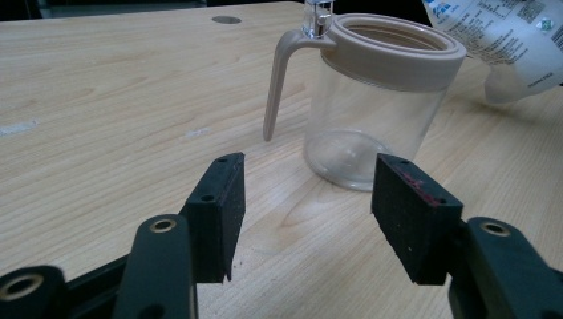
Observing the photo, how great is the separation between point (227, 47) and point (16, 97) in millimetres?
230

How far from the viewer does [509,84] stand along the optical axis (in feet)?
0.935

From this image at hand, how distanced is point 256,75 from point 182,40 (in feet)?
0.454

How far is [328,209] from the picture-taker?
0.179 metres

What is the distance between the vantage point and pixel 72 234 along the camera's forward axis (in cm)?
14.7

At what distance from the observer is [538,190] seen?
0.710ft

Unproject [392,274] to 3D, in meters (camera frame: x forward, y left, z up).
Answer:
(0.149, -0.057, -0.059)

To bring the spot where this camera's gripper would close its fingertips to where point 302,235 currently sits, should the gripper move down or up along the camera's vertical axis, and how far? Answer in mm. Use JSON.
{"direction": "down", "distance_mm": 35}

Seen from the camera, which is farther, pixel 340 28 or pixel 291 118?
pixel 291 118

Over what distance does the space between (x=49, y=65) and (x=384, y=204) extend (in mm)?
347

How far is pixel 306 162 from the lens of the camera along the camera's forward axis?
0.213 metres

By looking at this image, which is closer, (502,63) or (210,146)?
(210,146)

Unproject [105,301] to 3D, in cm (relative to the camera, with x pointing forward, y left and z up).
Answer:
(6.0, 3.7, -3.0)

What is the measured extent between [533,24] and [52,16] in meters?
1.693

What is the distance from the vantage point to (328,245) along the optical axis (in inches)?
6.25

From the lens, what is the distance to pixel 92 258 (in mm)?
138

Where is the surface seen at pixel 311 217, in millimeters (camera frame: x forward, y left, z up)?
(173, -18, -34)

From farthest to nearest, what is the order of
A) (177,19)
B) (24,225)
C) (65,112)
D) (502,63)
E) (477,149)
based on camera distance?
(177,19) > (502,63) > (477,149) > (65,112) > (24,225)

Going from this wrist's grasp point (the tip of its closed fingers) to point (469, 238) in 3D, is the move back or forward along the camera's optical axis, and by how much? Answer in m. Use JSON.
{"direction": "back", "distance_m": 0.049}

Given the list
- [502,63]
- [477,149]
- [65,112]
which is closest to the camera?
[65,112]

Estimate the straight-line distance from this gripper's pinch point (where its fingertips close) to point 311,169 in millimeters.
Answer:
94

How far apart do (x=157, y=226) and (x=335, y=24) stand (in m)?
0.141

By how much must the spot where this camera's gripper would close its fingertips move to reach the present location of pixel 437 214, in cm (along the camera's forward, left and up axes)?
(-4.4, -2.8, -0.6)

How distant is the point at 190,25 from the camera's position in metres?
0.441

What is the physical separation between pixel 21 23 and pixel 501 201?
1.818 ft

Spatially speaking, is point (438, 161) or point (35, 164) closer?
point (35, 164)

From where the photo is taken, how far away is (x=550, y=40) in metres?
0.256
